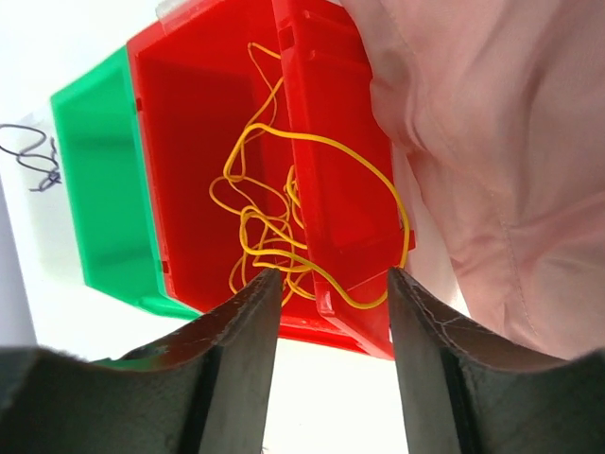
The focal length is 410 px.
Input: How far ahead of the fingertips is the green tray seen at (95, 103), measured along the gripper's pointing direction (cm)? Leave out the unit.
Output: 16.7
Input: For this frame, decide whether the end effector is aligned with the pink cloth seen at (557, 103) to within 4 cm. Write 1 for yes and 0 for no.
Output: 0
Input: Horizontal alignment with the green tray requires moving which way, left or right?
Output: left
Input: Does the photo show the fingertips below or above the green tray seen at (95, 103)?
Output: below
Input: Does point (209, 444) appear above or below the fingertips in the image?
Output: below
